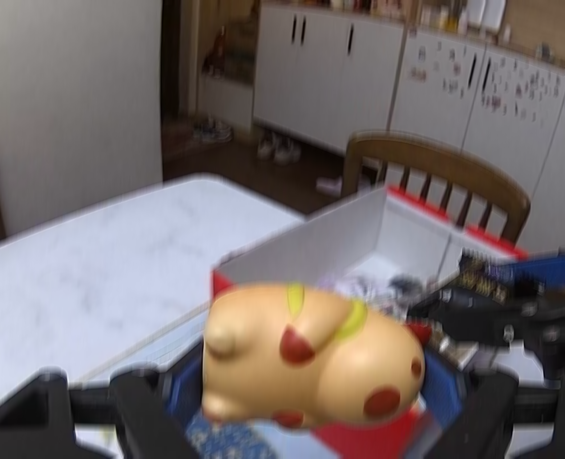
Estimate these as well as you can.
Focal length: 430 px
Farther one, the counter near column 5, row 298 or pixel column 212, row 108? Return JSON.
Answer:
{"answer": "pixel column 212, row 108"}
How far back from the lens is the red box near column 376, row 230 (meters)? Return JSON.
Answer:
{"answer_m": 0.56}
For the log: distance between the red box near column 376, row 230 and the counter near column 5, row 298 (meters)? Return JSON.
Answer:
{"answer_m": 0.49}
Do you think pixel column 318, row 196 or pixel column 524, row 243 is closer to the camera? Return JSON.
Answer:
{"answer": "pixel column 524, row 243"}
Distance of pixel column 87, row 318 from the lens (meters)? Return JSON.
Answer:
{"answer_m": 0.44}
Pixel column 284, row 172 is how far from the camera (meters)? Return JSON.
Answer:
{"answer_m": 2.61}
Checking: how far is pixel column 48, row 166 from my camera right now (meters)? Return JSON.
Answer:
{"answer_m": 1.14}
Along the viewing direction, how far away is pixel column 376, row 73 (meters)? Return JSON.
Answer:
{"answer_m": 2.07}
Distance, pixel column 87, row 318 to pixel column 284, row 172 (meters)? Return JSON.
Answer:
{"answer_m": 2.23}
